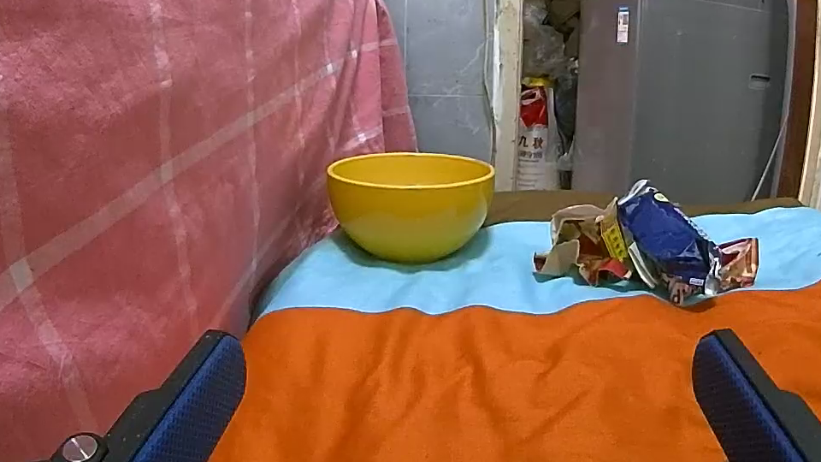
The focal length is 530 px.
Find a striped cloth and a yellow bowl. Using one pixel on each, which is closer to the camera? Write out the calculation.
Striped cloth: pixel (506, 403), depth ~ 23.9 cm
Yellow bowl: pixel (410, 204), depth ~ 36.6 cm
Depths: 23.9 < 36.6
Answer: striped cloth
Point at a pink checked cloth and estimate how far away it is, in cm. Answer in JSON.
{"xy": [36, 86], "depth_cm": 12.6}
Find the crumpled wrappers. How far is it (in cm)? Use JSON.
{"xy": [647, 245], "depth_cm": 35.4}
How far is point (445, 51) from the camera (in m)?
0.89
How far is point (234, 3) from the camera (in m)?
0.27
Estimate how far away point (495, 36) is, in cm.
88.8
